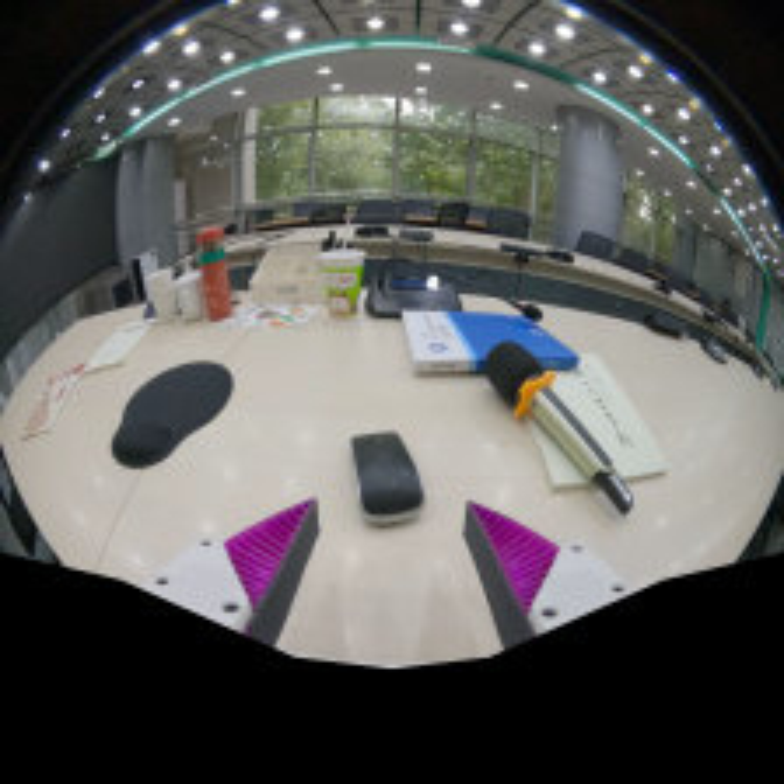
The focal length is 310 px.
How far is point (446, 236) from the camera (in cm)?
181.2
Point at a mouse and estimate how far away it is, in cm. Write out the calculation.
Pixel: (390, 488)
Opposite edges: (360, 482), (419, 473)
Size in pixels = sqrt((419 - 360)^2 + (482 - 473)^2) = 60 px
Real size ≈ 5.4 cm
Depth = focal length * real size / size in pixels = 310 * 5.4 / 60 = 27.9 cm
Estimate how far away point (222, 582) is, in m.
0.073
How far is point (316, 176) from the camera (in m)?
4.140
